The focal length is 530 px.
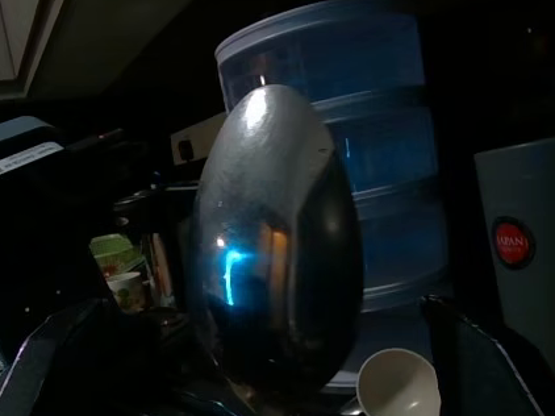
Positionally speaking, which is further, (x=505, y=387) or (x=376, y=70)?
(x=376, y=70)

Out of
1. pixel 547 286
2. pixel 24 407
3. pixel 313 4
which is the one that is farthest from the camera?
pixel 313 4

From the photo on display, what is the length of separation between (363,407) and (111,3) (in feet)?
2.07

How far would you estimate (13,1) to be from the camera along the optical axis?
3.071ft

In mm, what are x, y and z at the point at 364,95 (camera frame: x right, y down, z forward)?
(88, -116, 562)

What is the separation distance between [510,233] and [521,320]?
80 millimetres

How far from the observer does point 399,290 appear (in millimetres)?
581

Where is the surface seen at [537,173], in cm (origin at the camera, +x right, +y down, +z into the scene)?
(20.1, -2.7, 43.4)

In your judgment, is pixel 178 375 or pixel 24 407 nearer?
pixel 24 407

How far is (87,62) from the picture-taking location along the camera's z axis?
99.3cm

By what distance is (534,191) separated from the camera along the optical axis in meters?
0.44

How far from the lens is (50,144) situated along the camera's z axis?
0.17m

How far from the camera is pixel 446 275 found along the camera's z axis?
61.9 cm

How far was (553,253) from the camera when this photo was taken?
44.2 centimetres

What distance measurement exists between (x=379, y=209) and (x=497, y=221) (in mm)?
131

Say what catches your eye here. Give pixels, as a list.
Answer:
- ladle (270, 245)

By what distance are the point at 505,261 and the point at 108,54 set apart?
2.562 ft

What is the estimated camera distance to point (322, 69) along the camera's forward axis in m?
0.56
